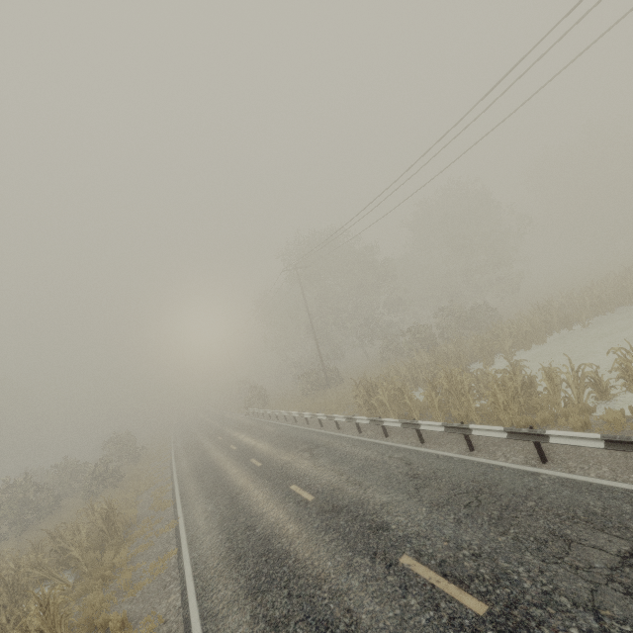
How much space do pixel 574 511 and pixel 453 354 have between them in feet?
46.4

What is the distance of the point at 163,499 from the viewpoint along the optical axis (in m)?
15.6

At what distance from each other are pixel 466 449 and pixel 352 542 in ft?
15.0

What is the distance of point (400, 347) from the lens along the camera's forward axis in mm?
29953

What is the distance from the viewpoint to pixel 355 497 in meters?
8.65

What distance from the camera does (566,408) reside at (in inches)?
355

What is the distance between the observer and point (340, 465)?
1122 centimetres

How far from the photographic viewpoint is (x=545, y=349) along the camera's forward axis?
698 inches

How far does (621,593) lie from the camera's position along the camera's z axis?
3.98m

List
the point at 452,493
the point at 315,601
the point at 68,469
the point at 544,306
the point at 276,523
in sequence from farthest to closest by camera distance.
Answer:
the point at 68,469, the point at 544,306, the point at 276,523, the point at 452,493, the point at 315,601

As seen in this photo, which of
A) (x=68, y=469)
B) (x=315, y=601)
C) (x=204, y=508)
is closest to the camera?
(x=315, y=601)

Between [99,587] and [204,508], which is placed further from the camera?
[204,508]

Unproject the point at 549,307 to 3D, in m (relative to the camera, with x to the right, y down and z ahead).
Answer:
(15.27, -0.62, 20.75)

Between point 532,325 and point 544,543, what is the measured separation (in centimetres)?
1603

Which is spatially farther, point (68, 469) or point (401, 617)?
point (68, 469)

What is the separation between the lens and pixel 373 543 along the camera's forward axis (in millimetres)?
6605

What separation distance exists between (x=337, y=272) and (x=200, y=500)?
30.2m

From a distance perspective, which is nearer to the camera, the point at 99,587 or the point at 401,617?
the point at 401,617
